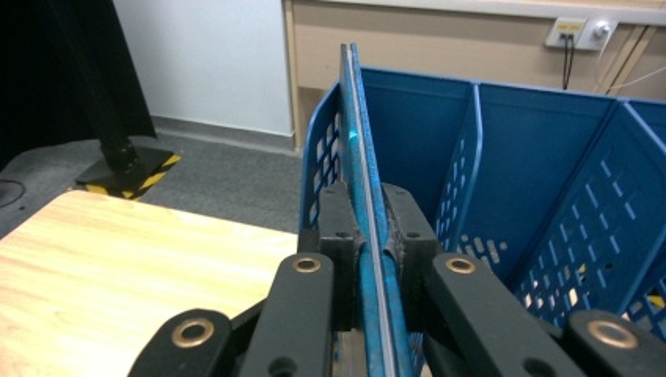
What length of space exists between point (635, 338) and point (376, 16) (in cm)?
132.7

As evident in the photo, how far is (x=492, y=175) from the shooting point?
9.86 inches

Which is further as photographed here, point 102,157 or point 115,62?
point 102,157

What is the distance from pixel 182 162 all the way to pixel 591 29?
1.649m

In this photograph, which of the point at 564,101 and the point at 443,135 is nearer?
the point at 564,101

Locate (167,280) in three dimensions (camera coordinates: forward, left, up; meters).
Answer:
(0.419, 0.203, -0.114)

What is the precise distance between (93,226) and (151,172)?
1156 mm

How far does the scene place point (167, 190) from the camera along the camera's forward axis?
4.721ft

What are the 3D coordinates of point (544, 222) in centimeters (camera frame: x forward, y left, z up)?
(26.0, -16.3, -2.6)

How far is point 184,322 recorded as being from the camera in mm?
57

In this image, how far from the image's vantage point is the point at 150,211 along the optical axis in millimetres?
510

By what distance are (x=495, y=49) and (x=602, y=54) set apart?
334mm

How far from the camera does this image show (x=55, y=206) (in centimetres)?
51.5

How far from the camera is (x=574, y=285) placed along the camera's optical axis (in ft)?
0.687

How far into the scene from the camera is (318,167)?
0.200 m

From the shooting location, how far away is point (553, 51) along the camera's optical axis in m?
1.144

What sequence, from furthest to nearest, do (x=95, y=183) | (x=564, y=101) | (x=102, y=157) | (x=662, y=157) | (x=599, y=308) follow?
(x=102, y=157), (x=95, y=183), (x=564, y=101), (x=599, y=308), (x=662, y=157)

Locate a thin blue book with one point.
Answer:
[360, 148]
